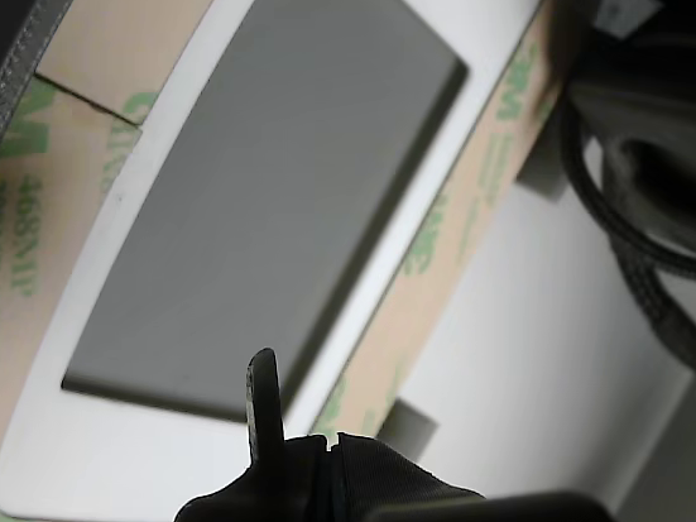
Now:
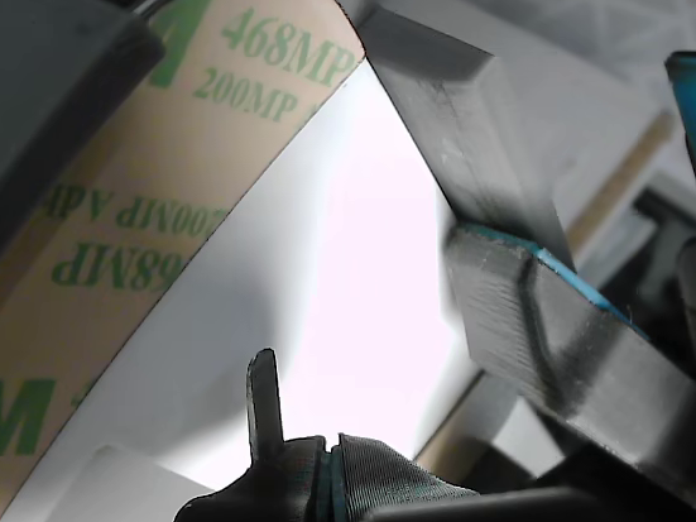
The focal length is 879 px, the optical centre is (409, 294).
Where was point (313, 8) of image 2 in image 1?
out of view
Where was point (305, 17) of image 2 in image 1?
out of view
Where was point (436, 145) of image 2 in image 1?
out of view
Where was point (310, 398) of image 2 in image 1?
out of view
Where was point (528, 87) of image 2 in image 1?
out of view
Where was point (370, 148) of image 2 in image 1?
out of view
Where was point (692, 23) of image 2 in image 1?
out of view
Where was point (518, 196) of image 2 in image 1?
out of view
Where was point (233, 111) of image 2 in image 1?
out of view
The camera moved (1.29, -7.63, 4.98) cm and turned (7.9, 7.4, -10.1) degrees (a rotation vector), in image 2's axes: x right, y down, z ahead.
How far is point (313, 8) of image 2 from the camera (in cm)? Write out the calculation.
Match in image 1: out of view, so can't triangulate
Estimated depth ≈ 9.8 cm
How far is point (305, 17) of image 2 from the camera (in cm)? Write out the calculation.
Match in image 1: out of view, so can't triangulate
Estimated depth ≈ 9.8 cm
